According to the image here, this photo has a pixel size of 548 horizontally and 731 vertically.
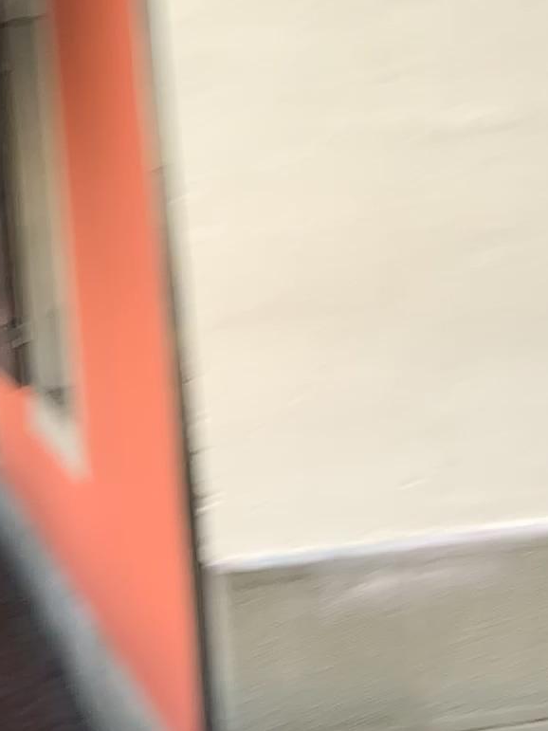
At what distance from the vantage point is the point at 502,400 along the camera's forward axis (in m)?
2.99

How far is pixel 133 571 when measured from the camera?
10.7 ft

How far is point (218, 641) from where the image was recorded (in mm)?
2833

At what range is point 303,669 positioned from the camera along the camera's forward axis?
2.89 meters

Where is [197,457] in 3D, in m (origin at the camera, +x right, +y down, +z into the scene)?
(-0.14, 0.17, 2.82)

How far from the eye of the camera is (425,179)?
2914 mm

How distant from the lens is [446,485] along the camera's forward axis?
9.73 ft

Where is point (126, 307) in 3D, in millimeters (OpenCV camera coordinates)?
(-296, -116, 3032)

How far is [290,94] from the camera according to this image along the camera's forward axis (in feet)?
9.28

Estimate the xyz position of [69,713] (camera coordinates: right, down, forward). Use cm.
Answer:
(-56, 95, 413)

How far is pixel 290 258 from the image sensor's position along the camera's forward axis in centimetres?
285

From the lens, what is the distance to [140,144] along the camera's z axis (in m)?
2.84
